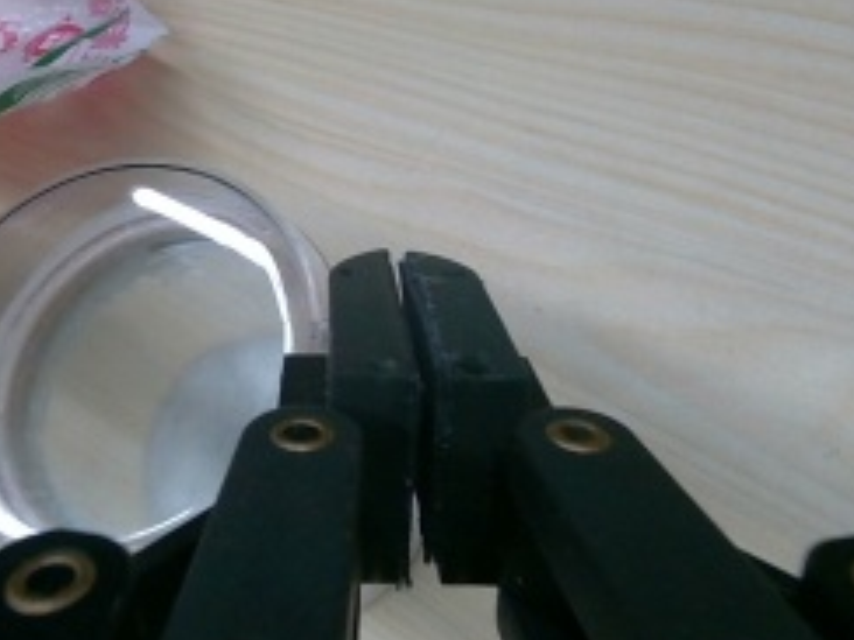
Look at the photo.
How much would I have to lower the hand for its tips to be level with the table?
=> Around 0.108 m.
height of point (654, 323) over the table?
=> Around 0.000 m.
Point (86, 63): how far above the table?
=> Around 0.038 m.
